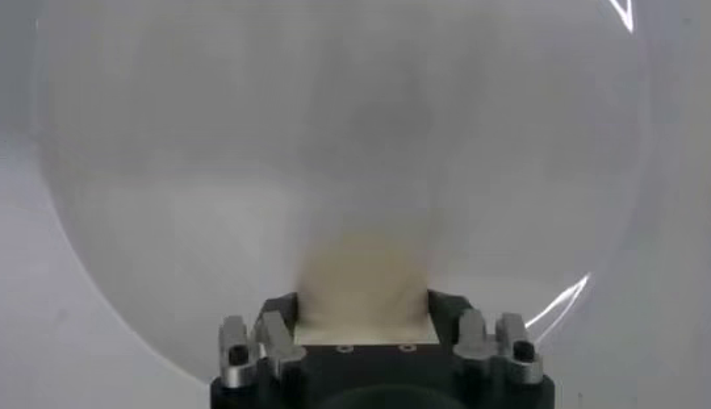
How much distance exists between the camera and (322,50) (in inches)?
8.83

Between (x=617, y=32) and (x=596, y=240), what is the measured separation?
11.4 cm

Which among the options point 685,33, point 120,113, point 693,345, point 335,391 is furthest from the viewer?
point 693,345

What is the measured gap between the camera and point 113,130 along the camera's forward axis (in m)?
0.207

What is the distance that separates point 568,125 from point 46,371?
31.6 cm

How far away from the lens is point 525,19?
0.236 m

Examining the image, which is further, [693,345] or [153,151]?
[693,345]

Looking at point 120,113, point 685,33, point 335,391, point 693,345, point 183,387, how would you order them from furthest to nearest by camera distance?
point 693,345, point 685,33, point 183,387, point 120,113, point 335,391

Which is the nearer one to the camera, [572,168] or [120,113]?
[120,113]

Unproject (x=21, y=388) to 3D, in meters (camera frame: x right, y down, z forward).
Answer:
(-0.180, 0.099, 0.226)

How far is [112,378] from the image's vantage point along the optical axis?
0.767 feet

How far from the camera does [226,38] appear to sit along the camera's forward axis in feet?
0.702

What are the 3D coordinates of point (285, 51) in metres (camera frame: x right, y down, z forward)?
(-0.036, -0.078, 0.221)

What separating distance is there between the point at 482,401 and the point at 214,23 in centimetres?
20.2

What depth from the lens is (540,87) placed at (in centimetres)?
24.2

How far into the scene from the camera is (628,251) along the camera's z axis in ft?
0.922

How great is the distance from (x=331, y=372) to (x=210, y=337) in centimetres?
10.5

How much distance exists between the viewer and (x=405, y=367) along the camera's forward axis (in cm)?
14.8

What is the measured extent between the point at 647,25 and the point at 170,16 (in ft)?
0.891

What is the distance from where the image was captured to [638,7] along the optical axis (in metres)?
0.259

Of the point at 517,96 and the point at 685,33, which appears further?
the point at 685,33

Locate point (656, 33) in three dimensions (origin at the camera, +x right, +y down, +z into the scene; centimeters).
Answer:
(18.2, -10.4, 26.4)

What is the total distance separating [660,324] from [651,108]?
146 millimetres
